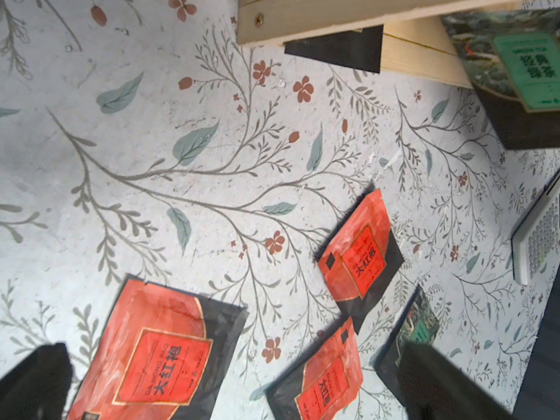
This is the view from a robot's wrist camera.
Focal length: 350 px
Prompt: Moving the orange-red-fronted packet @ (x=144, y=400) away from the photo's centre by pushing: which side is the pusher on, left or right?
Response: Right

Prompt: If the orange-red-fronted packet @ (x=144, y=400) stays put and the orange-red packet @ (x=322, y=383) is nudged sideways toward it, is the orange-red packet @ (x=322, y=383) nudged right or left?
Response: Left

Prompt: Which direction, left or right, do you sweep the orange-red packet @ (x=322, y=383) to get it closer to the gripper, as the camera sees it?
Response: Left

